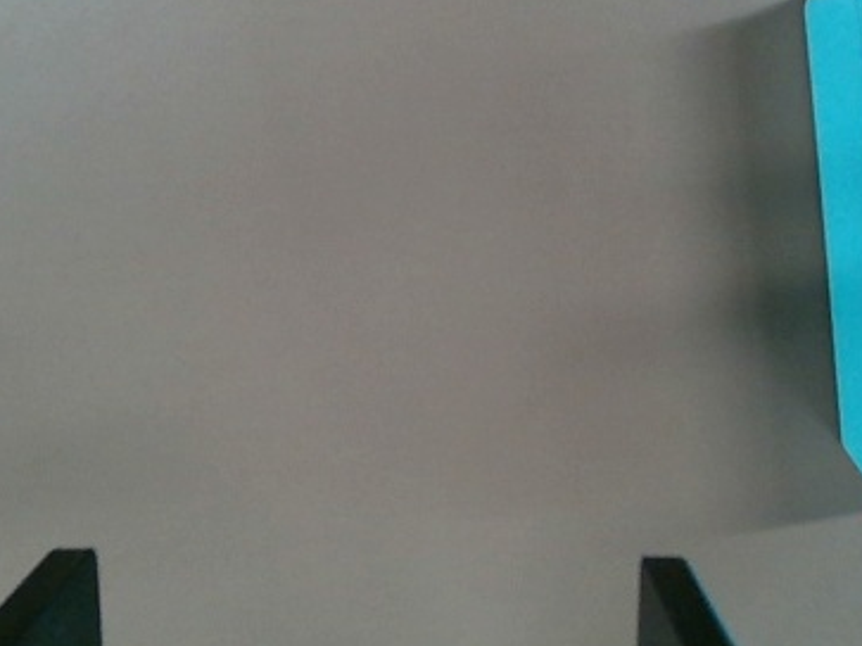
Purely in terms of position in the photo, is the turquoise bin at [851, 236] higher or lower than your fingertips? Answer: Higher.
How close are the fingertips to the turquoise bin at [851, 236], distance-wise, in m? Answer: Roughly 0.441 metres.
